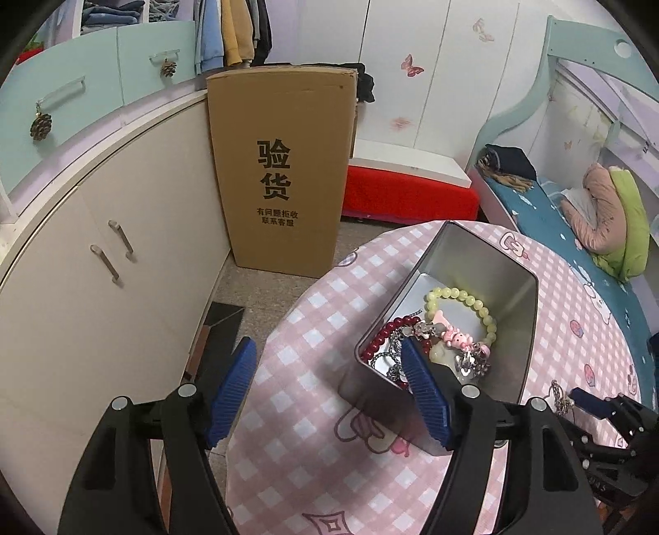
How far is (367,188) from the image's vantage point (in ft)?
3.836

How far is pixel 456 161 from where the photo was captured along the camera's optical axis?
1332mm

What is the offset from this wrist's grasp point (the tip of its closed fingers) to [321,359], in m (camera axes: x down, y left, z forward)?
(0.025, 0.007, 0.045)

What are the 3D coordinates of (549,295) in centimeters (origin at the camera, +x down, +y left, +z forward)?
(2.5, -27.7, 23.5)

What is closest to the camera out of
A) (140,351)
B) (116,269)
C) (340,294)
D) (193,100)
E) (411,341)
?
(411,341)

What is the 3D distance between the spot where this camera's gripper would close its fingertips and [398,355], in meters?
0.072

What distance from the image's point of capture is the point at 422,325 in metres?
0.180

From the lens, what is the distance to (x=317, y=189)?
811 millimetres

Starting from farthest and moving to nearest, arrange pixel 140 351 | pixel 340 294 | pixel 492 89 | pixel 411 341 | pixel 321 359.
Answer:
1. pixel 492 89
2. pixel 140 351
3. pixel 340 294
4. pixel 321 359
5. pixel 411 341

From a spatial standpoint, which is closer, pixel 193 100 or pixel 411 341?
pixel 411 341

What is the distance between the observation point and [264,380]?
0.160 m

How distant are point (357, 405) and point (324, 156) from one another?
0.720 metres

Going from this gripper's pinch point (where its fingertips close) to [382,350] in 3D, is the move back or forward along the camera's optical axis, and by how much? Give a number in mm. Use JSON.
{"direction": "forward", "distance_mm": 49}

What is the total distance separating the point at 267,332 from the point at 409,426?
2.892ft

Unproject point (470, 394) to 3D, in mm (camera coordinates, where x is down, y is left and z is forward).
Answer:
(39, -46, 68)

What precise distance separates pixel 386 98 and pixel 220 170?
3.165 ft

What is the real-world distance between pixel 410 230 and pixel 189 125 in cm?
67.4

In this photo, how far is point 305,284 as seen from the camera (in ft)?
3.629

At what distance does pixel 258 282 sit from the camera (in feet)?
3.567

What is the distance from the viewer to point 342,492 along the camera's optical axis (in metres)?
0.115

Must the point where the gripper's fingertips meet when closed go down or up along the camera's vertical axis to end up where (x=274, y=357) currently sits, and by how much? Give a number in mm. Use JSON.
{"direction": "down", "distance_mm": 23}

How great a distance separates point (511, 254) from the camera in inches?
10.85

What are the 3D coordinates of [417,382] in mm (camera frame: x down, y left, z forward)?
(42, -34, 89)

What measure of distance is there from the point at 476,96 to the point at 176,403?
1.646 m

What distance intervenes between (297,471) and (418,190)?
1.245 metres

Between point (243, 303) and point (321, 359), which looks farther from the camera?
point (243, 303)

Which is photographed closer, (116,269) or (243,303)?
(116,269)
